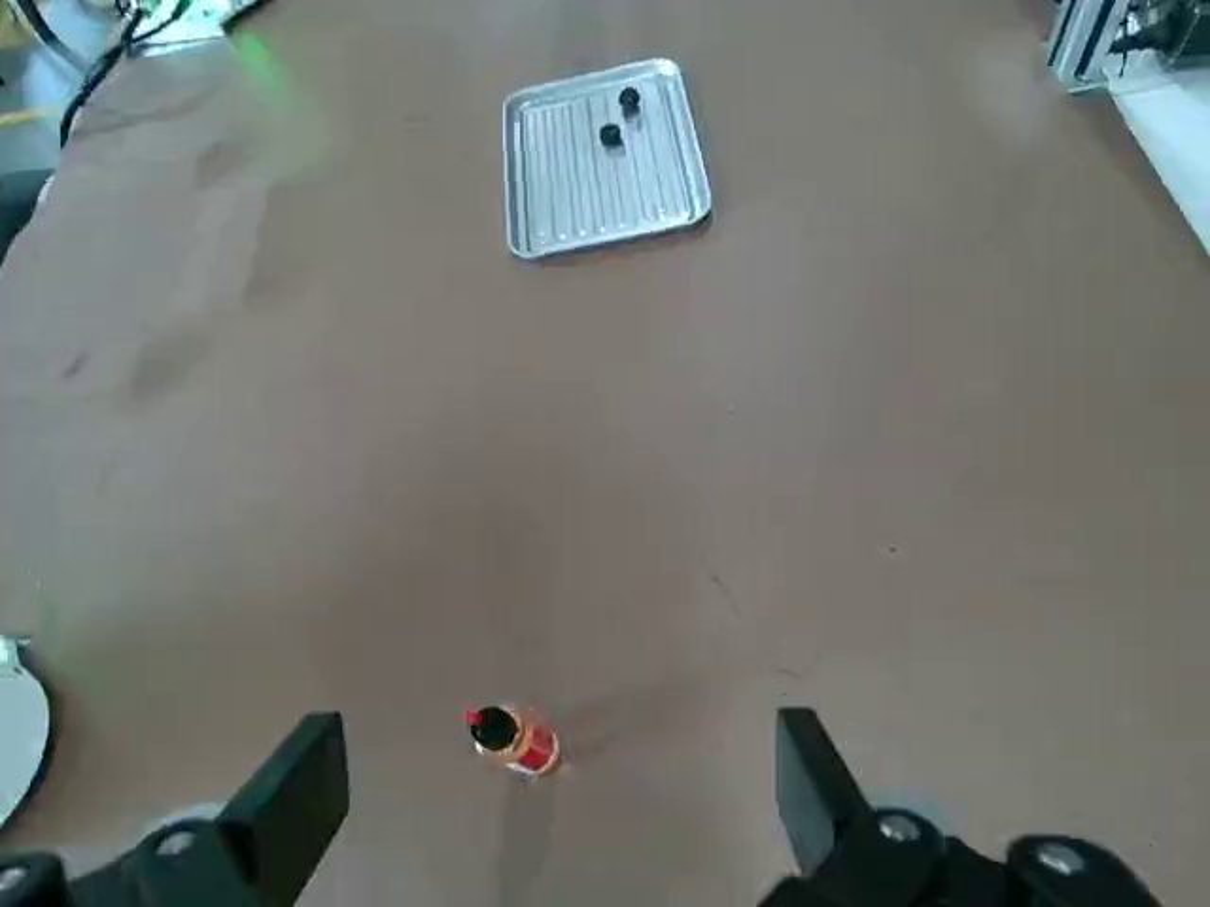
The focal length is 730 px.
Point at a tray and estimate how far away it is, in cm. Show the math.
Location: (581, 189)
Edge pixels: (506, 176), (697, 137)
Apparent span = sqrt((697 - 506)^2 + (176 - 137)^2) = 195 px
Real span ≈ 19.9 cm
Distance = focal length * real span / apparent span = 730 * 19.9 / 195 = 74.5 cm
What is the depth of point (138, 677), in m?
0.570
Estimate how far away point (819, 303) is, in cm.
62.1
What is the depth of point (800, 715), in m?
0.131
